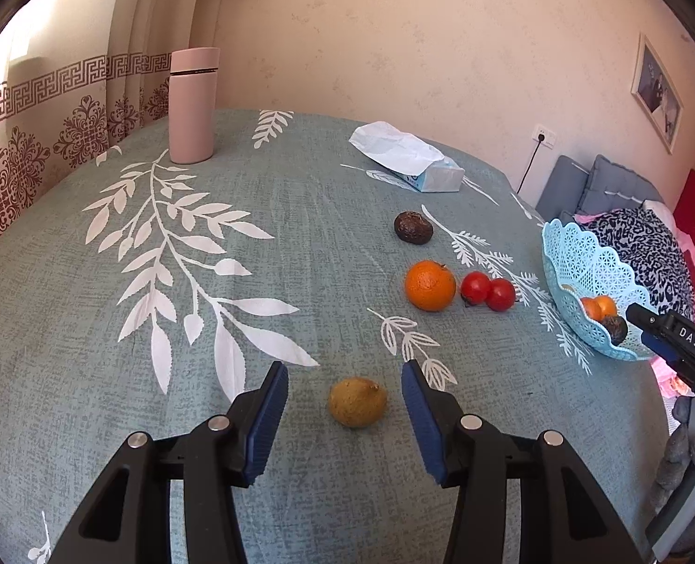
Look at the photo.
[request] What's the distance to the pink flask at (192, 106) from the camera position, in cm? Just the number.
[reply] 27.2
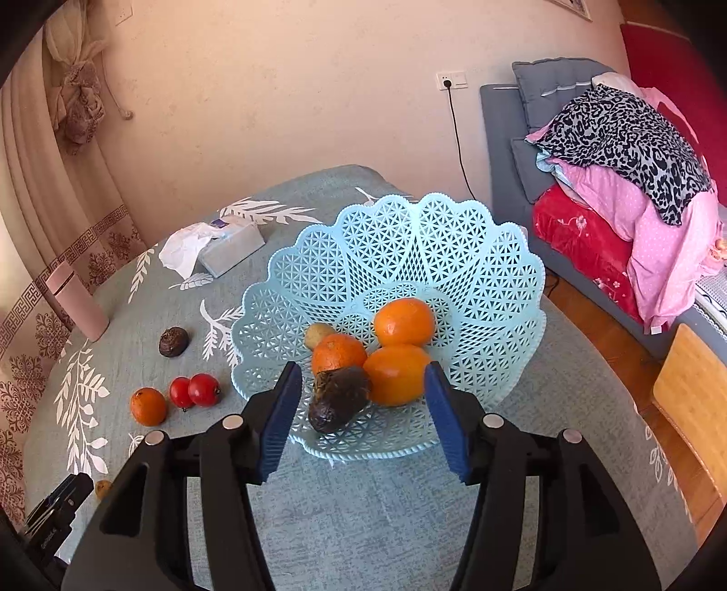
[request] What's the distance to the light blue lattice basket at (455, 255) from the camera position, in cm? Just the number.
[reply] 22.0
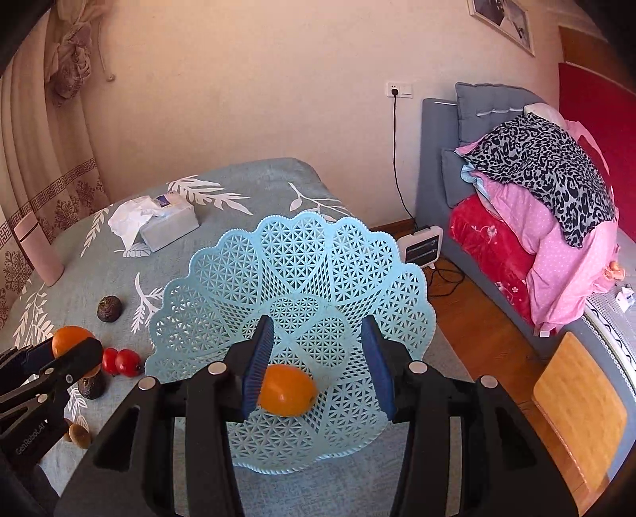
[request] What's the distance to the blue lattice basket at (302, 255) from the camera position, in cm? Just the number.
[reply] 24.1
